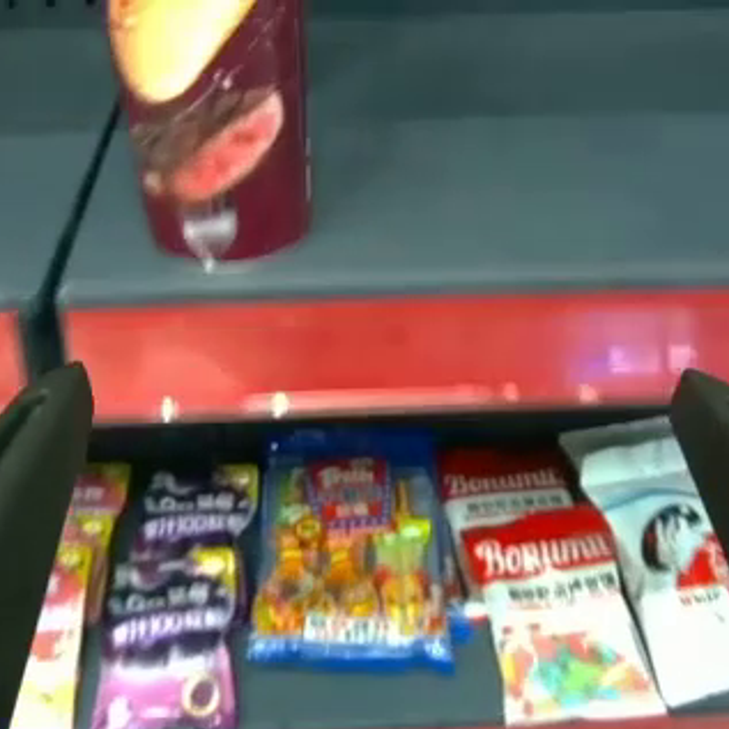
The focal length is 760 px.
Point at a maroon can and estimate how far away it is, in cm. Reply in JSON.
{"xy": [210, 54], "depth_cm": 22.9}
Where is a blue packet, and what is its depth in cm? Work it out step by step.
Position in the image: (348, 612)
Edge pixels: (263, 549), (442, 549)
Apparent span = 442 - 263 = 179 px
True span ~ 15.3 cm
Depth = focal length * true span / apparent span = 760 * 15.3 / 179 = 65.0 cm
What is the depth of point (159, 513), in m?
0.686
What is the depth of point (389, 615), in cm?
60.0
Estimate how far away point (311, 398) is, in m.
0.277
